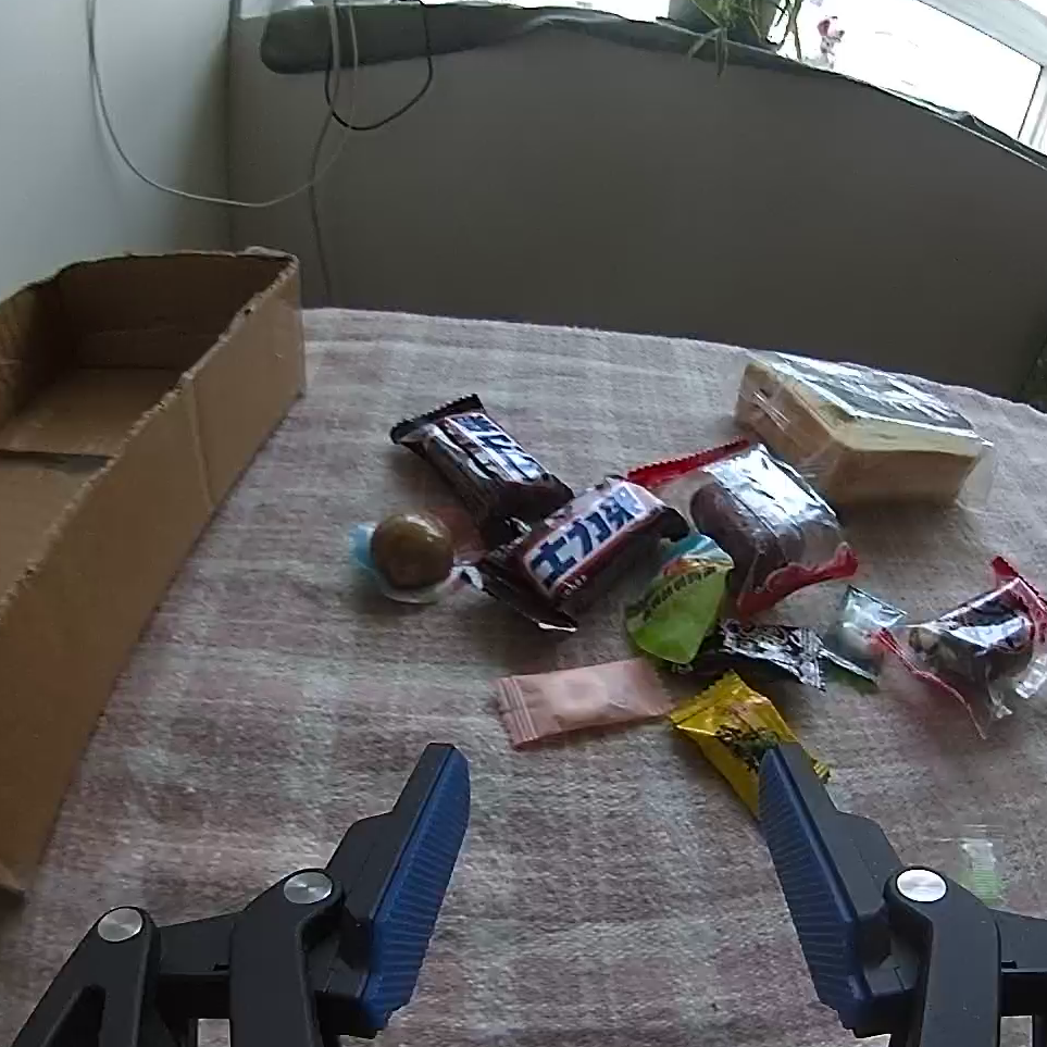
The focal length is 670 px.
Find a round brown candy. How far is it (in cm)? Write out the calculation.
Location: (412, 546)
Edge pixels: (372, 558), (453, 544)
Apparent size = sqrt((453 - 372)^2 + (558 - 544)^2) = 82 px
Real size ≈ 2.7 cm
Distance from the camera = focal length * real size / apparent size = 670 * 2.7 / 82 = 22.1 cm
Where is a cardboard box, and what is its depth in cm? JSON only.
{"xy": [74, 399], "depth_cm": 24.2}
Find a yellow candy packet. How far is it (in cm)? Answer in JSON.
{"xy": [733, 723], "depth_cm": 18.6}
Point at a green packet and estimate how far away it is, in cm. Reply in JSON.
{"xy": [678, 605], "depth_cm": 20.1}
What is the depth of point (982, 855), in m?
0.17
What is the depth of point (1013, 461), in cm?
36.0
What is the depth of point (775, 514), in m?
0.22
